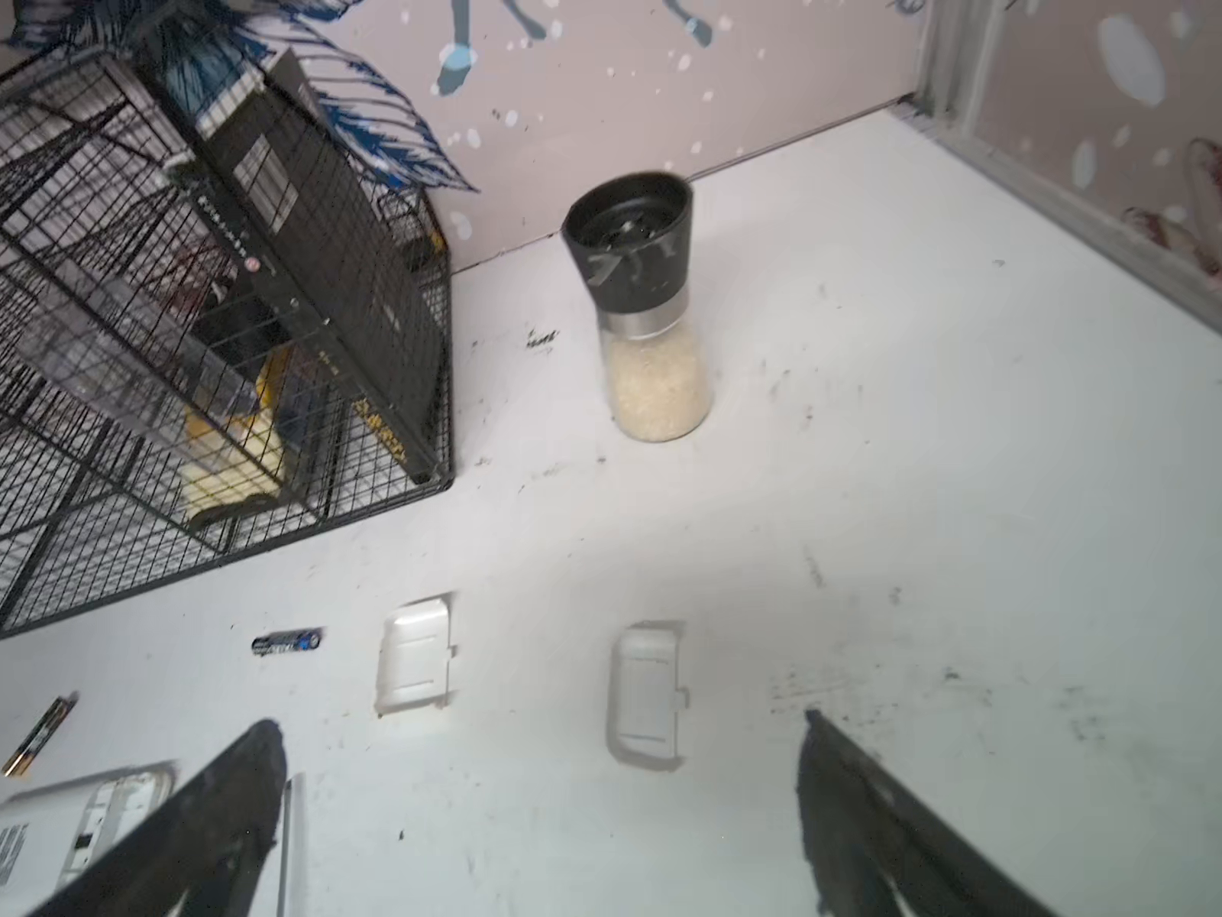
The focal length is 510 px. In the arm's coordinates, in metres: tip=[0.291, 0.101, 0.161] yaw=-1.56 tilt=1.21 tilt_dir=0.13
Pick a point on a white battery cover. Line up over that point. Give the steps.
White battery cover: pixel (413, 654)
Where the gripper would land: (654, 845)
Error right in the image ≈ -0.120 m
Error up in the image ≈ 0.085 m
Image right, in the arm's axes = (cos(yaw), sin(yaw)) = (cos(-1.56), sin(-1.56)) = (0.011, -1.000)
Image up, in the arm's axes = (-sin(yaw), cos(yaw)) = (1.000, 0.011)
Move = error right * image right + error up * image up = -0.120 * (0.011, -1.000) + 0.085 * (1.000, 0.011) = (0.084, 0.121) m
New position = tip + move = (0.291, 0.101) + (0.084, 0.121) = (0.375, 0.222) m
Distance to move = sqrt(0.084^2 + 0.121^2) = 0.147 m
Lined up to begin with (within 0.02 m)? 0.147 >= 0.02, so no
